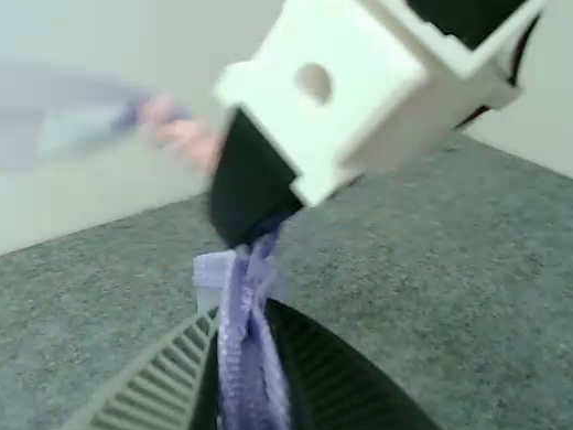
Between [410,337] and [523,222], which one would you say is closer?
[410,337]

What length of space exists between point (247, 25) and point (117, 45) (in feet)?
0.504

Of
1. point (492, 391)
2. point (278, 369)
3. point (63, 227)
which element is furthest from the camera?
point (63, 227)

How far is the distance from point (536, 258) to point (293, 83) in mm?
531

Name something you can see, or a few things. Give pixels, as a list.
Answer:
- purple zip band (249, 407)

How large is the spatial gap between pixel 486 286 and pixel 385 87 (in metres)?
0.468

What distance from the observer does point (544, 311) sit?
500 millimetres

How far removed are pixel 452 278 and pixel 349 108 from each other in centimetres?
45.5

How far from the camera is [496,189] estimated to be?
26.22 inches

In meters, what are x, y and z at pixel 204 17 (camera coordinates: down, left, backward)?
(-0.217, 0.090, -0.553)

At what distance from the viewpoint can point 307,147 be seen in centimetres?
11.8

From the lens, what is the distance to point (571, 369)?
44.6 centimetres

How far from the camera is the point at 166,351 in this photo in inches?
4.16

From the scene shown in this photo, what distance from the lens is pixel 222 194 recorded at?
0.151 metres

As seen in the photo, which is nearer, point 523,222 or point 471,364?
point 471,364

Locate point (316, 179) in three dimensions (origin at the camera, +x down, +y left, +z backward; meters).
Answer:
(-0.008, -0.007, -0.119)

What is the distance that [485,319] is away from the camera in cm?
48.6

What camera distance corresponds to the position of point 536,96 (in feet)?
2.432
